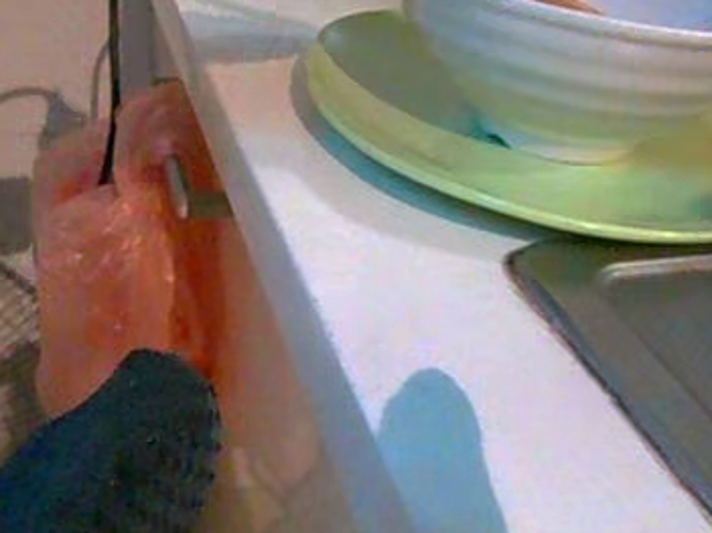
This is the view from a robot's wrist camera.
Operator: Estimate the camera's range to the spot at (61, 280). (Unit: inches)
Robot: 20.9 in
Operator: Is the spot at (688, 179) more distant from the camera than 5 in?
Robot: Yes
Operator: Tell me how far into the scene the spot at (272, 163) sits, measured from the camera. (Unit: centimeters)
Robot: 30.6 cm
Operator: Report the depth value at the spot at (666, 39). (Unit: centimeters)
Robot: 24.3 cm
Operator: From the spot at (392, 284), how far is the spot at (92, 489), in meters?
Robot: 0.175 m
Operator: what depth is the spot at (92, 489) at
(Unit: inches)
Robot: 2.7 in
